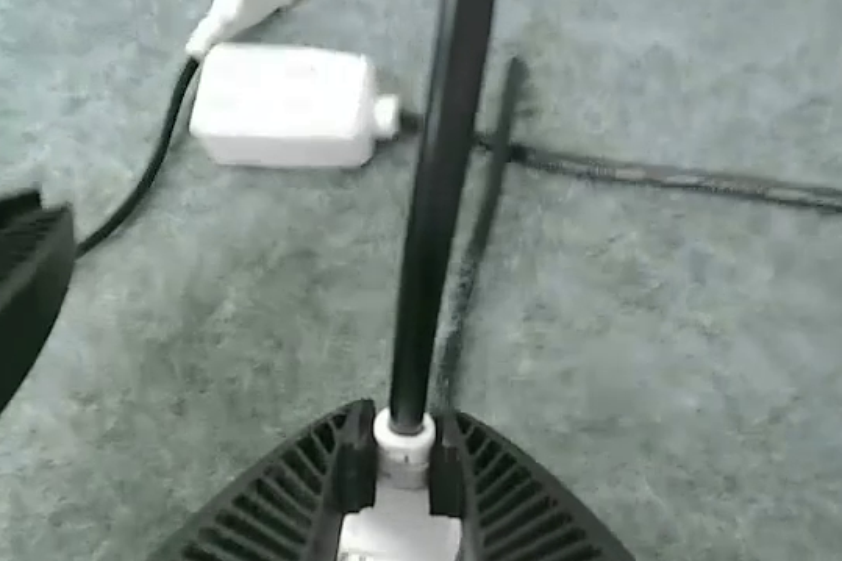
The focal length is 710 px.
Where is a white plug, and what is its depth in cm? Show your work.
Pixel: (277, 108)
Edges: (195, 102), (398, 113)
Apparent size = sqrt((398 - 195)**2 + (113 - 102)**2) = 203 px
Actual size ~ 6.1 cm
Distance from the camera = focal length * actual size / apparent size = 710 * 6.1 / 203 = 21.3 cm
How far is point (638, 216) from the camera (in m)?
0.199
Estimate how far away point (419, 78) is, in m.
0.226
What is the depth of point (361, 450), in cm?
11.4
